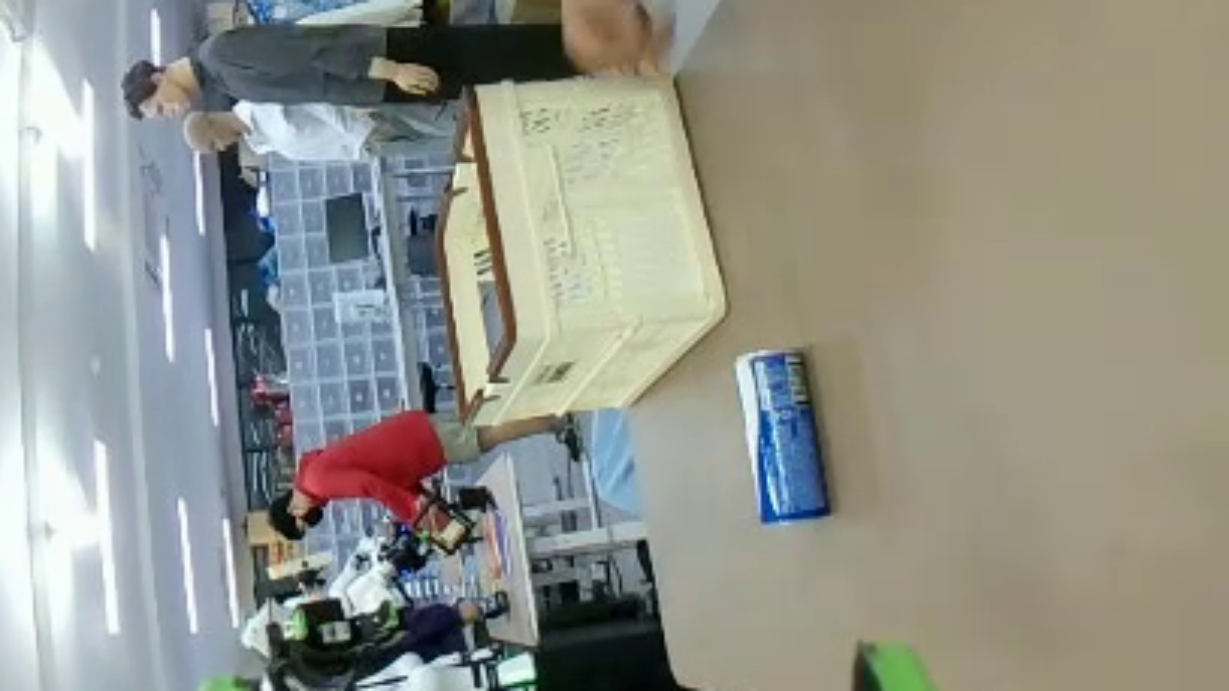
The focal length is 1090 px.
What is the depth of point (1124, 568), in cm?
44.1
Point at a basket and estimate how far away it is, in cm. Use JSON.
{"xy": [575, 239], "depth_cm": 93.9}
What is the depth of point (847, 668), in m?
0.763
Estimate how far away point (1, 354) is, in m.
3.865
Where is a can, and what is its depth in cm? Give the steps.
Pixel: (774, 390)
Edges: (768, 352), (796, 519)
Size in pixels = √((796 − 768)² + (519 − 352)²) = 169 px
Real size ≈ 12.8 cm
Distance = focal length × real size ÷ size in pixels = 1090 × 12.8 ÷ 169 = 82.6 cm
